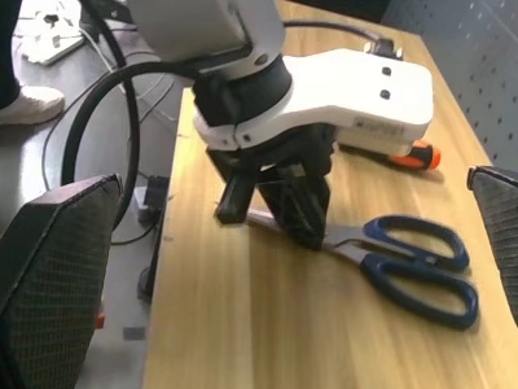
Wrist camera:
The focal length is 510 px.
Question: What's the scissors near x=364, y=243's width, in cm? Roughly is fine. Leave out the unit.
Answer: 9

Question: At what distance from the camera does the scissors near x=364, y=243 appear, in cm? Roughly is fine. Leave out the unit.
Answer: 33

